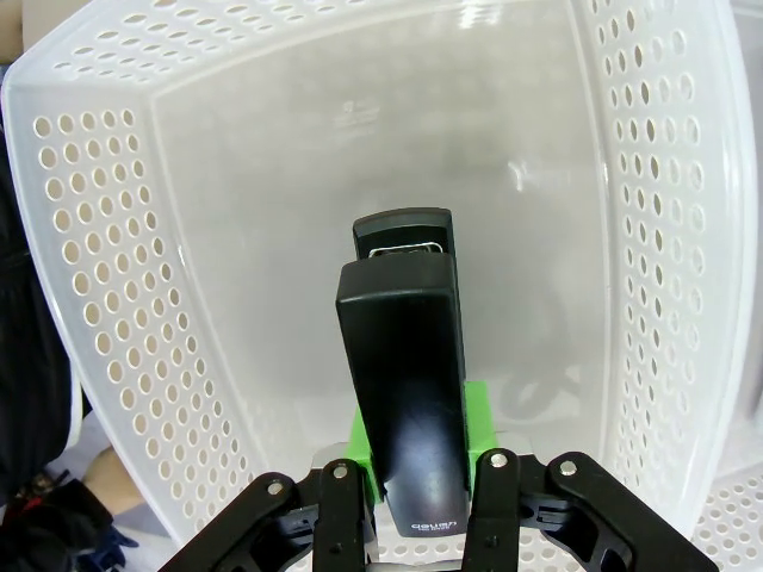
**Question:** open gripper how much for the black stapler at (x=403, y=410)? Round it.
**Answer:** 0.03 metres.

